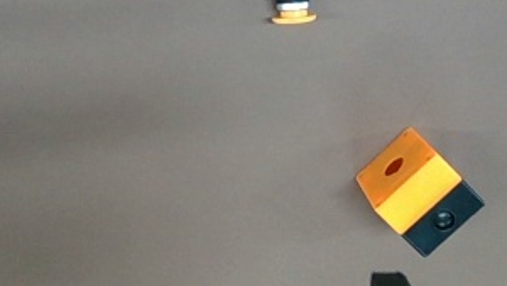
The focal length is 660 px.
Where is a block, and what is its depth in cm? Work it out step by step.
Position in the image: (414, 190)
Edge pixels: (380, 153), (454, 232)
Size in the image = √((454 − 380)² + (232 − 153)²) = 108 px
Physical size ≈ 9.3 cm
Depth = focal length × physical size / size in the image = 660 × 9.3 / 108 = 56.8 cm
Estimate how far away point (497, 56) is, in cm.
59.8
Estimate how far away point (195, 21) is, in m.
0.585
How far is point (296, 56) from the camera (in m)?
0.594
